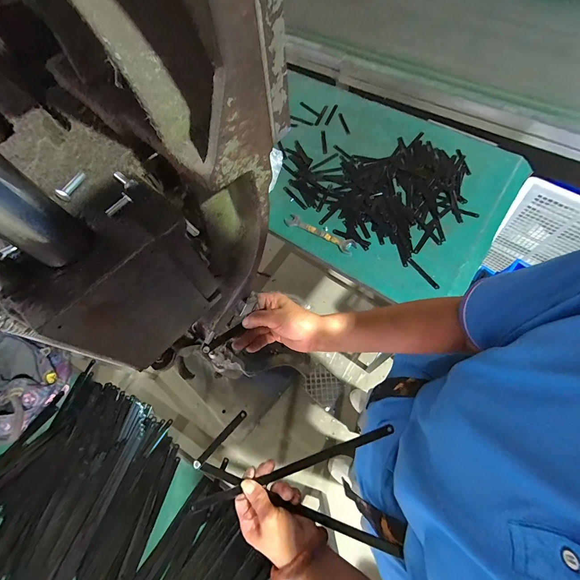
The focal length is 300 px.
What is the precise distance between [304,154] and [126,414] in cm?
85.0

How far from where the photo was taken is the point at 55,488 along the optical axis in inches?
25.86

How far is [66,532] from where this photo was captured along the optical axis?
62.5 cm

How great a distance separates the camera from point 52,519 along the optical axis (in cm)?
63.7

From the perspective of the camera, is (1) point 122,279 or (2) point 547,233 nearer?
(1) point 122,279

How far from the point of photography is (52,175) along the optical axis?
0.678ft

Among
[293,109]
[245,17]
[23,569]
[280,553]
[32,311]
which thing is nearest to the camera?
[245,17]

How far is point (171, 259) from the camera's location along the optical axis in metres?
0.206

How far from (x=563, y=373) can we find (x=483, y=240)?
0.654 meters

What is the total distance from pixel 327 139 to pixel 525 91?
64.3 centimetres

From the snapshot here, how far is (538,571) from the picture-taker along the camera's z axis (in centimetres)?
19.8

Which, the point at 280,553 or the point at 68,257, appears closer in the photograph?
the point at 68,257

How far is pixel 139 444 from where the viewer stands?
669 millimetres

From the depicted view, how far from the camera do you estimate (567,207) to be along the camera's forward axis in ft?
3.419

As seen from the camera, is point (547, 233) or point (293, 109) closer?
point (293, 109)

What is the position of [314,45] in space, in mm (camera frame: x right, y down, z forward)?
(94, -950, 1134)

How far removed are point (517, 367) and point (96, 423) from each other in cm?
78.4

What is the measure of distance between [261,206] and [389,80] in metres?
1.153

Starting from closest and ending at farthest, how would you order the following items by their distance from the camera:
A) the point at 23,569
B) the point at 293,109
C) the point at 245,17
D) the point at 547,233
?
the point at 245,17 → the point at 23,569 → the point at 293,109 → the point at 547,233

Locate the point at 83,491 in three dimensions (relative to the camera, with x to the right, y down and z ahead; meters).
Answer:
(-0.435, 0.424, 0.644)

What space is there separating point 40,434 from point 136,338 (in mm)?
708

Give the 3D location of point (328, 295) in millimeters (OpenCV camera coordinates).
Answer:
(212, 30, 1621)

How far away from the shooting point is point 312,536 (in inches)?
14.47
